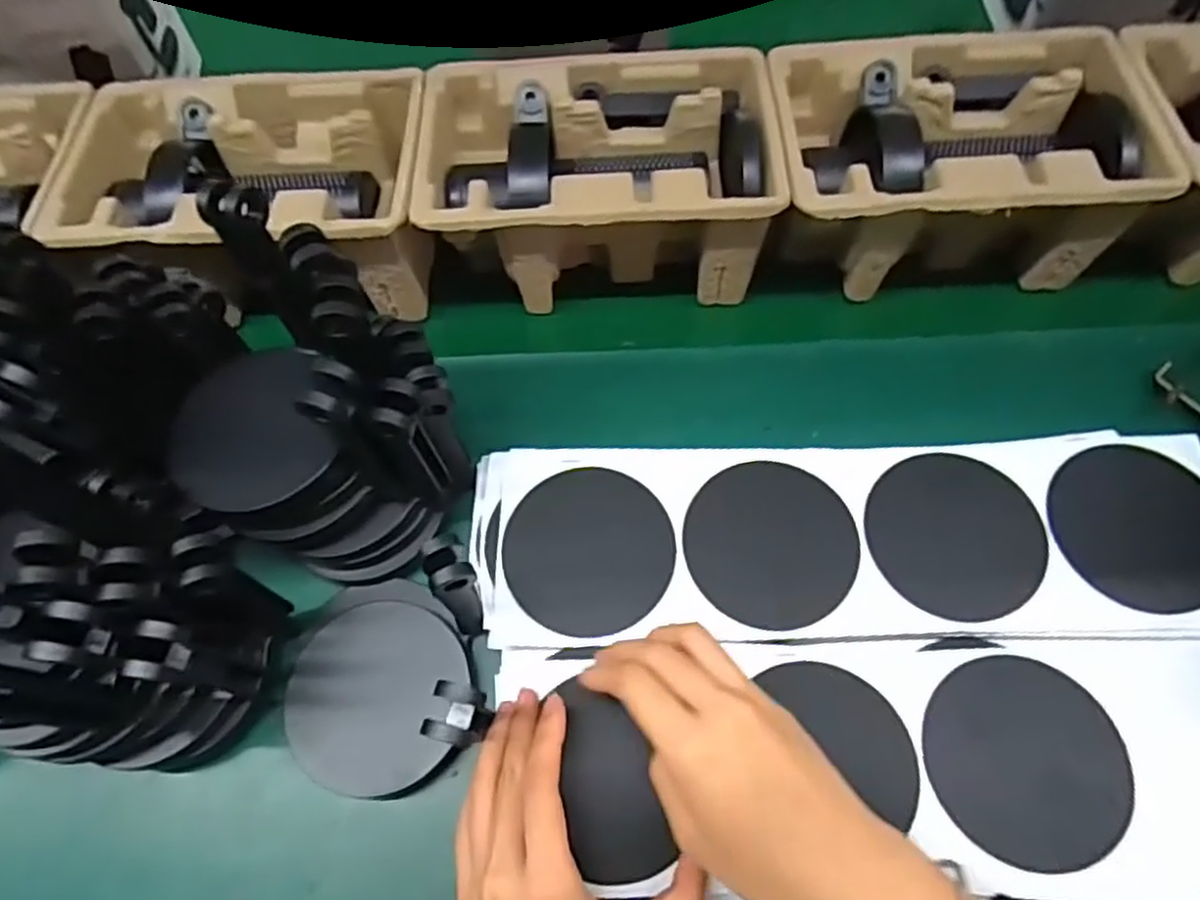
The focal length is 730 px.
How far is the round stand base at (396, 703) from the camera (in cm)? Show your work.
Endpoints: (385, 581), (384, 799)
Actual size ≈ 12.1 cm
Apparent size = √((385 - 384)² + (799 - 581)²) = 218 px
Distance = focal length × actual size / apparent size = 730 × 12.1 / 218 = 40.5 cm
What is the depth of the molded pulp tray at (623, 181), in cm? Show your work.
Endpoints: (411, 186), (788, 186)
Actual size ≈ 25.9 cm
Apparent size = 788 - 411 = 377 px
Distance = focal length × actual size / apparent size = 730 × 25.9 / 377 = 50.2 cm
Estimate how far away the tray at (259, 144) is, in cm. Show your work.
Endpoints: (28, 234), (431, 234)
Actual size ≈ 28.0 cm
Apparent size = 431 - 28 = 403 px
Distance = focal length × actual size / apparent size = 730 × 28.0 / 403 = 50.7 cm
